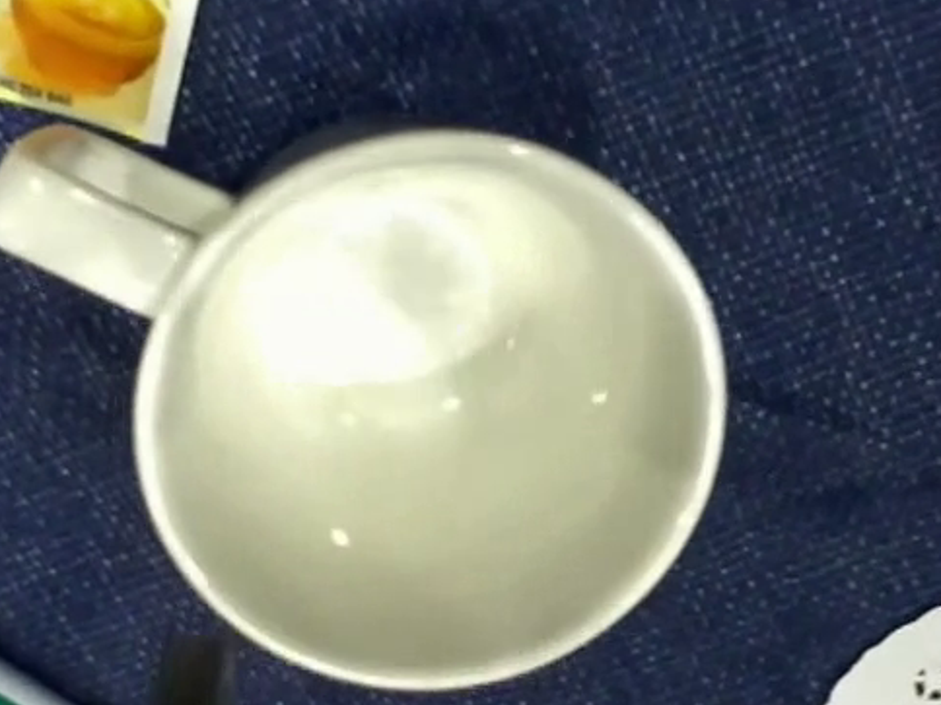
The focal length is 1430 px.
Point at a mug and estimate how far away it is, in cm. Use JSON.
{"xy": [430, 428], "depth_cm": 30.5}
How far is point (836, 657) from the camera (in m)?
0.360
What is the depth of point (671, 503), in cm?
24.2
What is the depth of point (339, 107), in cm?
29.8
